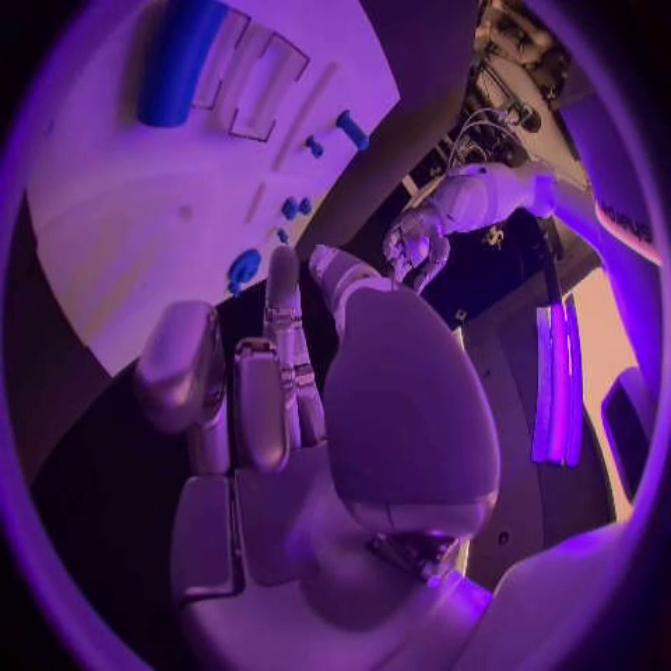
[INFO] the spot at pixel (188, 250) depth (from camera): 0.164 m
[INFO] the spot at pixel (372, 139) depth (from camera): 0.245 m
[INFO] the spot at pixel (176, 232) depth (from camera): 0.134 m
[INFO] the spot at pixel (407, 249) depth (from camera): 0.354 m
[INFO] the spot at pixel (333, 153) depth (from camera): 0.215 m
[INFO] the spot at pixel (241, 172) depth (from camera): 0.146 m
